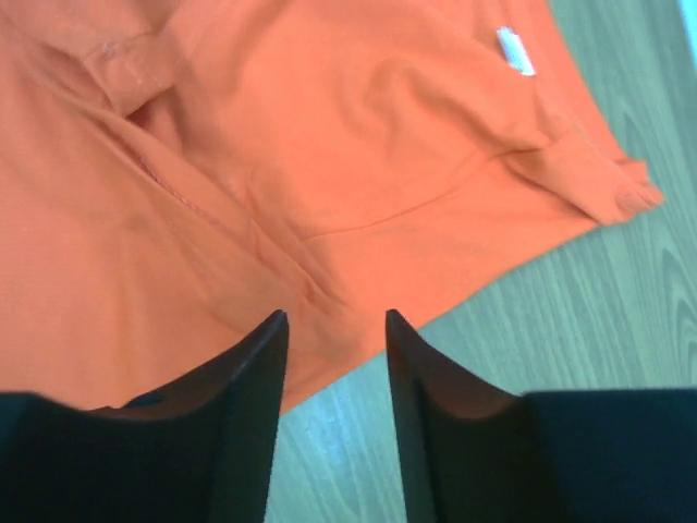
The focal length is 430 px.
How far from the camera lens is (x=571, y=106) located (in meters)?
0.257

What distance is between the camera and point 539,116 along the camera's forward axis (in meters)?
0.218

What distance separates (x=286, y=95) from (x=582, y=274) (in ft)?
0.663

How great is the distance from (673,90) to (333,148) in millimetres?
232

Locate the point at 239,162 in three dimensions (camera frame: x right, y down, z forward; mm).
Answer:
(-53, -48, 205)

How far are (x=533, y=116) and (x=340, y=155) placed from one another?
0.330 feet

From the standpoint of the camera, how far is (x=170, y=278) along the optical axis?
0.187 meters

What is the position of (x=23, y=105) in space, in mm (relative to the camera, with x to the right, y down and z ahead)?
(-138, -67, 179)

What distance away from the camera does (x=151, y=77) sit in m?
0.191

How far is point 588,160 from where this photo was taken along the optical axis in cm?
22.3

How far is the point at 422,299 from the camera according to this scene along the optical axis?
0.229m

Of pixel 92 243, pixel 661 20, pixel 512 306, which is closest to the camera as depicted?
pixel 92 243

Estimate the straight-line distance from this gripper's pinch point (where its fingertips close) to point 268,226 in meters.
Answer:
0.077

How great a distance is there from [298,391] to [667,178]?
0.881 feet

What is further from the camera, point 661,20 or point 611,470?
point 661,20

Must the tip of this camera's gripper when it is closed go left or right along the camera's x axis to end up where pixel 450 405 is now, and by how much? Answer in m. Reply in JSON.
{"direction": "right", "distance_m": 0.021}

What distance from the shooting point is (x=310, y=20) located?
22.2cm

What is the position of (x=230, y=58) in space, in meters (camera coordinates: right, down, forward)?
(-0.057, -0.098, 0.203)

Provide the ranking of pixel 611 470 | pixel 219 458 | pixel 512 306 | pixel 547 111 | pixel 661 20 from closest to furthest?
1. pixel 611 470
2. pixel 219 458
3. pixel 547 111
4. pixel 512 306
5. pixel 661 20

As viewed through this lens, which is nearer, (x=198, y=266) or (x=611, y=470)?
(x=611, y=470)

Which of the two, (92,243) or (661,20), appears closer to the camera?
(92,243)

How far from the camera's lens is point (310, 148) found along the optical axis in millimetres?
220

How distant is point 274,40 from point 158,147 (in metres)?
0.080

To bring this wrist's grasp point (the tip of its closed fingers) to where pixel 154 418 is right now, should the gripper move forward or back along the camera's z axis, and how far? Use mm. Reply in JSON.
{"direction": "back", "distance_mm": 92}

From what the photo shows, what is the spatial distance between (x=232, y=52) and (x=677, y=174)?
285 mm

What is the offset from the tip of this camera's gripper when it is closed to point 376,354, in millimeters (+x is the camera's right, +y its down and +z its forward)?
(18, 28, 75)

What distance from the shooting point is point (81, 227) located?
0.184 m
